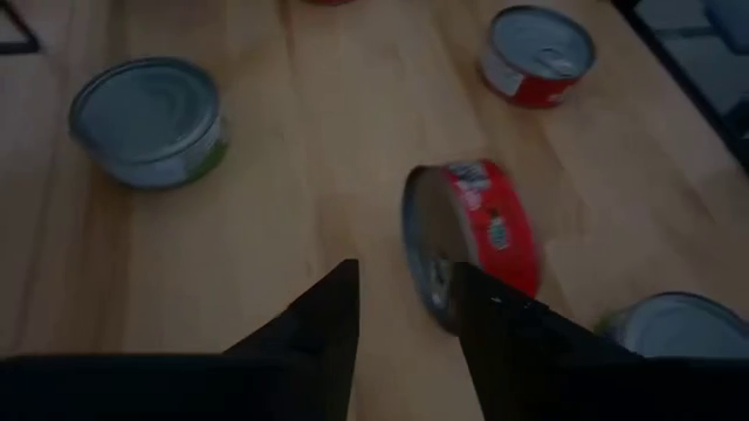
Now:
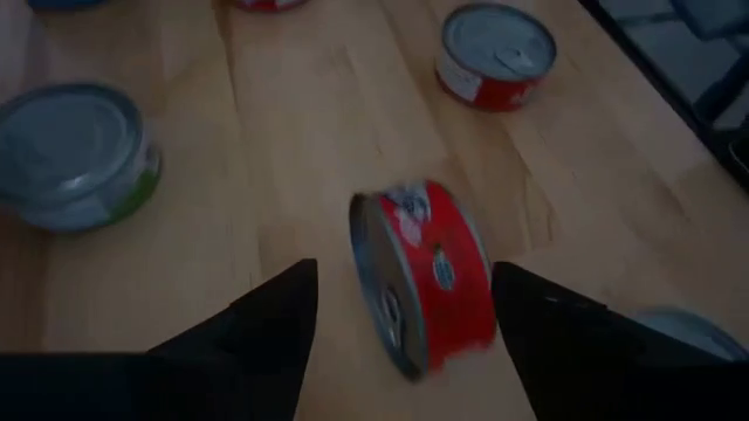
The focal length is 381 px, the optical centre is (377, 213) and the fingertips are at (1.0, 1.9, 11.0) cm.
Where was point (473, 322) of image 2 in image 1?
[520, 281]
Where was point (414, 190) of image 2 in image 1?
[472, 165]
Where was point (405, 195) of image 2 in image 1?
[465, 169]
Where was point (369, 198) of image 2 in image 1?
[430, 169]
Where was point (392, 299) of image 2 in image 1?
[441, 264]
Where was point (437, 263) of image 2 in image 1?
[494, 226]
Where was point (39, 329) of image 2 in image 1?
[124, 278]
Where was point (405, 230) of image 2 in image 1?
[467, 197]
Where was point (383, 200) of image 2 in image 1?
[444, 172]
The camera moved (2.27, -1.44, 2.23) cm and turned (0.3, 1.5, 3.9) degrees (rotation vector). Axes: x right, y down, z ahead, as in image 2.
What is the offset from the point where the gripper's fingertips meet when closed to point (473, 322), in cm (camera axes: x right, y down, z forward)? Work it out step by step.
In image 1: (520, 281)
Lens distortion: small
Without the rotation = (520, 281) rotated by (-0.3, -1.5, -3.9) degrees = (513, 273)
Disparity in y = 273 - 322 = -49 px
Pixels from centre = 273 - 213 = 60 px
Depth = (focal length · move down - pixels from centre · move ahead) / disparity = (381 · (-1.44) - 60 · 2.23) / (-49) = (-548.64 - 133.8) / (-49) = -682.44 / (-49) = 13.9 cm
Right of the camera = (x - centre x) · depth / focal length = (473 - 377) · 13.9 / 381 = 3.5 cm
Down from the camera = (y - centre y) · depth / focal length = (322 - 213) · 13.9 / 381 = 4.0 cm
Offset = (right, down, depth) - fingertips = (3.5, 4.0, 13.9) - (1.0, 1.9, 11.0) = (2.5, 2.1, 2.9) cm
Between the fingers? no
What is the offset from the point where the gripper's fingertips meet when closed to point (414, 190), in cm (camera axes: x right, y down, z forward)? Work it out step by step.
In image 1: (472, 165)
Lens distortion: small
Without the rotation = (472, 165) rotated by (-0.3, -1.5, -3.9) degrees = (458, 161)
Disparity in x = 458 - 414 = 44 px
Pixels from centre = 458 - 377 = 81 px
Depth = (focal length · move right - pixels from centre · move ahead) / disparity = (381 · 2.27 - 81 · 2.23) / 44 = (864.87 - 180.63) / 44 = 684.24 / 44 = 15.6 cm
Right of the camera = (x - centre x) · depth / focal length = (414 - 377) · 15.6 / 381 = 1.5 cm
Down from the camera = (y - centre y) · depth / focal length = (190 - 213) · 15.6 / 381 = -0.9 cm
Offset = (right, down, depth) - fingertips = (1.5, -0.9, 15.6) - (1.0, 1.9, 11.0) = (0.5, -2.8, 4.6) cm
Between the fingers? no
